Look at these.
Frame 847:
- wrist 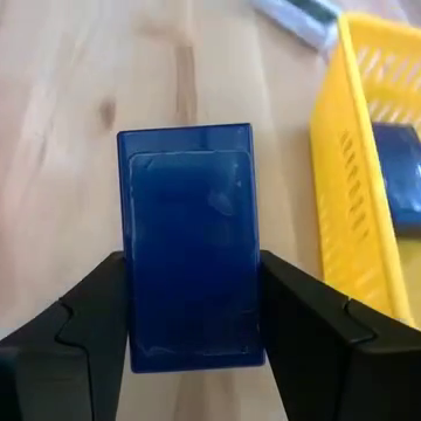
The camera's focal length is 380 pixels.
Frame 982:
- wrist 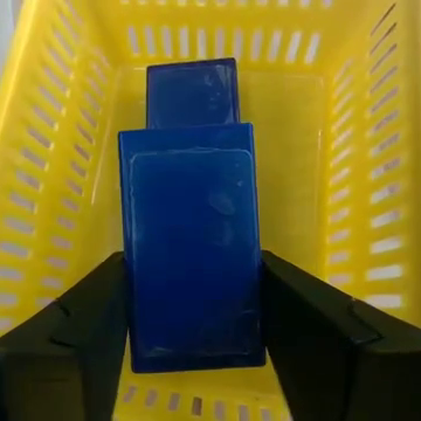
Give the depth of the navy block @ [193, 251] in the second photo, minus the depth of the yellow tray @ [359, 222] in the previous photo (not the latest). -4.2 cm
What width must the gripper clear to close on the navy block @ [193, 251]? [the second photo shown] 3.3 cm
